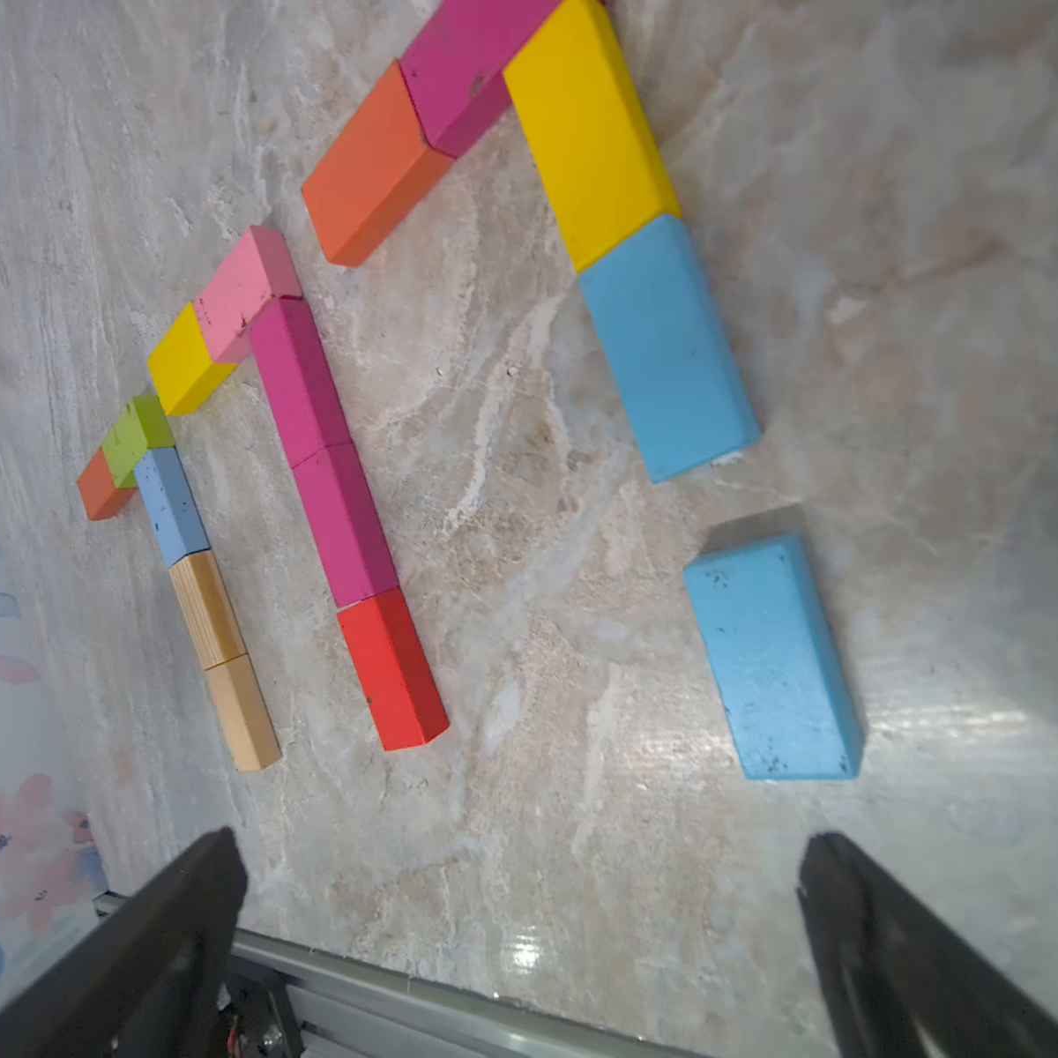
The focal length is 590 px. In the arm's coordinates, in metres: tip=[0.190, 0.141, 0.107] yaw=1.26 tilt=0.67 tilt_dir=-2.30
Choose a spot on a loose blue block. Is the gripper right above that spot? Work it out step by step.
Loose blue block: at (777, 658)
Going straight down, the gripper lands at: (719, 672)
Offset right in the image ~ 0.015 m
Offset up in the image ~ 0.007 m
Image right, in the arm's axes = (cos(yaw), sin(yaw)) = (cos(1.26), sin(1.26)) = (0.306, 0.952)
Image up, in the arm's axes = (-sin(yaw), cos(yaw)) = (-0.952, 0.306)
Move = offset right * image right + offset up * image up = 0.015 * (0.306, 0.952) + 0.007 * (-0.952, 0.306) = (-0.002, 0.016) m
New position = tip + move = (0.190, 0.141) + (-0.002, 0.016) = (0.188, 0.157) m
Distance to move = sqrt((-0.002)**2 + 0.016**2) = 0.016 m
Lined up (within 0.02 m)? 0.016 < 0.02, so yes
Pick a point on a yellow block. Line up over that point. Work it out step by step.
Yellow block: at (582, 129)
Going straight down, the gripper lands at: (719, 672)
Offset right in the image ~ -0.044 m
Offset up in the image ~ 0.133 m
Image right, in the arm's axes = (cos(yaw), sin(yaw)) = (cos(1.26), sin(1.26)) = (0.306, 0.952)
Image up, in the arm's axes = (-sin(yaw), cos(yaw)) = (-0.952, 0.306)
Move = offset right * image right + offset up * image up = -0.044 * (0.306, 0.952) + 0.133 * (-0.952, 0.306) = (-0.140, -0.001) m
New position = tip + move = (0.190, 0.141) + (-0.140, -0.001) = (0.050, 0.140) m
Distance to move = sqrt((-0.140)**2 + (-0.001)**2) = 0.140 m
Lined up before moving (within 0.02 m)? 0.140 >= 0.02, so no
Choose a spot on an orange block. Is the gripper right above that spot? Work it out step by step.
Orange block: at (375, 167)
Going straight down, the gripper lands at: (719, 672)
Offset right in the image ~ -0.123 m
Offset up in the image ~ 0.138 m
Image right, in the arm's axes = (cos(yaw), sin(yaw)) = (cos(1.26), sin(1.26)) = (0.306, 0.952)
Image up, in the arm's axes = (-sin(yaw), cos(yaw)) = (-0.952, 0.306)
Move = offset right * image right + offset up * image up = -0.123 * (0.306, 0.952) + 0.138 * (-0.952, 0.306) = (-0.169, -0.075) m
New position = tip + move = (0.190, 0.141) + (-0.169, -0.075) = (0.021, 0.066) m
Distance to move = sqrt((-0.169)**2 + (-0.075)**2) = 0.185 m
Lined up (within 0.02 m)? 0.185 >= 0.02, so no
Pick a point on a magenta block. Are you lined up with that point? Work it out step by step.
Magenta block: at (455, 74)
Going straight down, the gripper lands at: (719, 672)
Offset right in the image ~ -0.087 m
Offset up in the image ~ 0.155 m
Image right, in the arm's axes = (cos(yaw), sin(yaw)) = (cos(1.26), sin(1.26)) = (0.306, 0.952)
Image up, in the arm's axes = (-sin(yaw), cos(yaw)) = (-0.952, 0.306)
Move = offset right * image right + offset up * image up = -0.087 * (0.306, 0.952) + 0.155 * (-0.952, 0.306) = (-0.174, -0.035) m
New position = tip + move = (0.190, 0.141) + (-0.174, -0.035) = (0.016, 0.106) m
Distance to move = sqrt((-0.174)**2 + (-0.035)**2) = 0.177 m
Lined up (within 0.02 m)? 0.177 >= 0.02, so no
